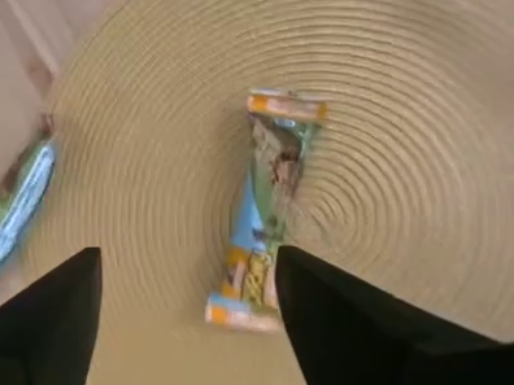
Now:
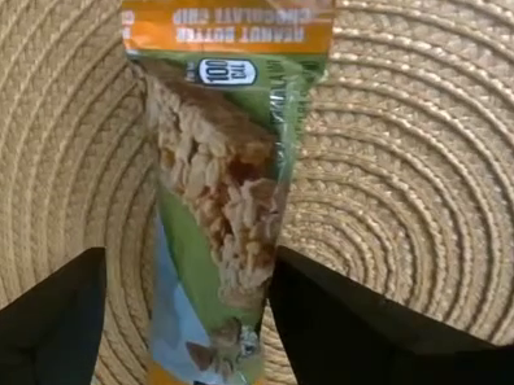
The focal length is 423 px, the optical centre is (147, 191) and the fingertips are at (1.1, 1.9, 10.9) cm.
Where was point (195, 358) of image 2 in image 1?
[254, 236]
